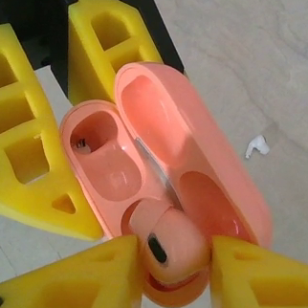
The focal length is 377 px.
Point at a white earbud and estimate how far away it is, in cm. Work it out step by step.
Pixel: (255, 146)
Edge pixels: (245, 153), (266, 142)
Apparent span = √((266 - 245)² + (153 - 142)²) = 24 px
Physical span ≈ 2.8 cm
Depth = focal length · physical span / apparent span = 377 · 2.8 / 24 = 44.0 cm
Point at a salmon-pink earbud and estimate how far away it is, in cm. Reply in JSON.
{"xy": [174, 243], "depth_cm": 8.2}
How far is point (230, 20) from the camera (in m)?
0.555
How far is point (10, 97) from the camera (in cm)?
9.4
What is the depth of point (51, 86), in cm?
45.2
